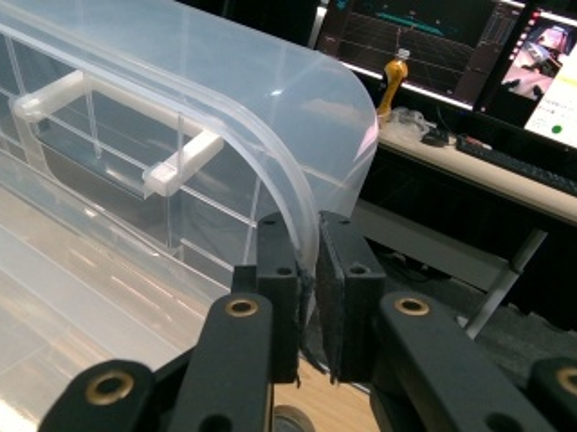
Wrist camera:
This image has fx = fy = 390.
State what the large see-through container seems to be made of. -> It seems to be made of clear plastic.
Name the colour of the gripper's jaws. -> Black.
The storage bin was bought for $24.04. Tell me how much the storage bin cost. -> The storage bin cost $24.04.
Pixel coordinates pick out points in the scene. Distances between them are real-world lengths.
how far is it point x=480, y=38 to point x=572, y=297 -> 129 centimeters
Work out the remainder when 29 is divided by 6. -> The remainder is 5, because 6 times 4 is 24 and 29 minus 24 is 5.
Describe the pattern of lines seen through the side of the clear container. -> Pale straight lines cross each other in a grid.
